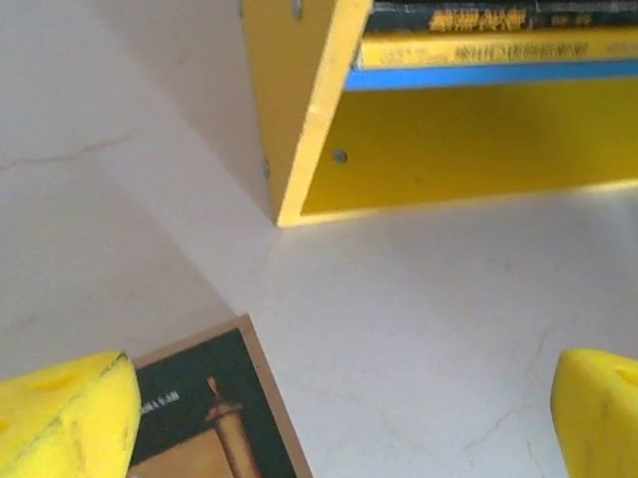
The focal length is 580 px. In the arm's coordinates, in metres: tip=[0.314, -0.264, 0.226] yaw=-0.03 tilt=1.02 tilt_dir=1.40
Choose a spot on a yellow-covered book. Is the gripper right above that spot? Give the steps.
Yellow-covered book: pixel (568, 50)
Going straight down, the gripper lands at: (248, 469)
Gap right in the image ≈ 0.104 m
Gap up in the image ≈ 0.139 m
Image right, in the arm's axes = (cos(yaw), sin(yaw)) = (cos(-0.03), sin(-0.03)) = (1.000, -0.030)
Image up, in the arm's axes = (-sin(yaw), cos(yaw)) = (0.030, 1.000)
Move = gap right * image right + gap up * image up = 0.104 * (1.000, -0.030) + 0.139 * (0.030, 1.000) = (0.108, 0.136) m
New position = tip + move = (0.314, -0.264) + (0.108, 0.136) = (0.422, -0.128) m
Distance to move = sqrt(0.108^2 + 0.136^2) = 0.174 m
Lined up (within 0.02 m)? 0.174 >= 0.02, so no
